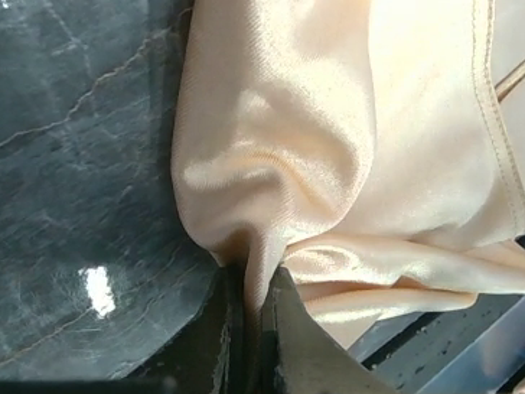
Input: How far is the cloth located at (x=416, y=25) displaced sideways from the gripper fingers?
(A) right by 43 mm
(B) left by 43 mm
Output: A
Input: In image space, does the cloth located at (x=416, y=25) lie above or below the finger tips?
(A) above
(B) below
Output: A
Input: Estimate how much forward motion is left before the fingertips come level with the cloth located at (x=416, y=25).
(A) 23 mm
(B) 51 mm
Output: B
